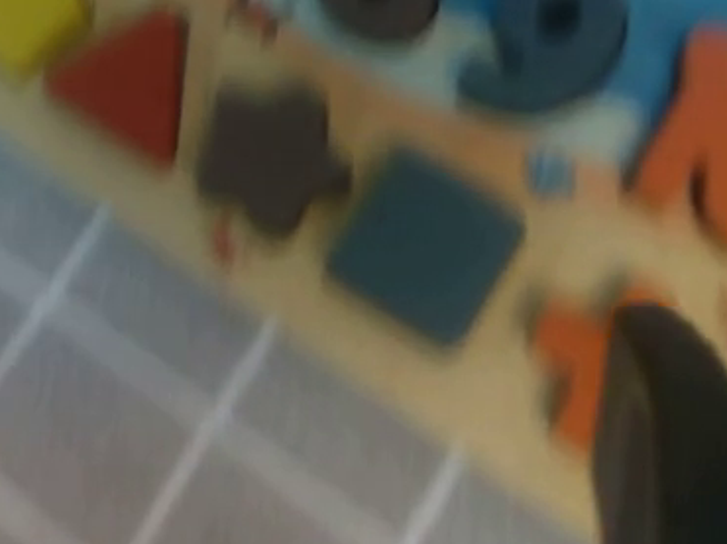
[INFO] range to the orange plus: 24.9 centimeters
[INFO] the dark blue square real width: 3.6 centimeters
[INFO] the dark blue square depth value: 26.4 centimeters
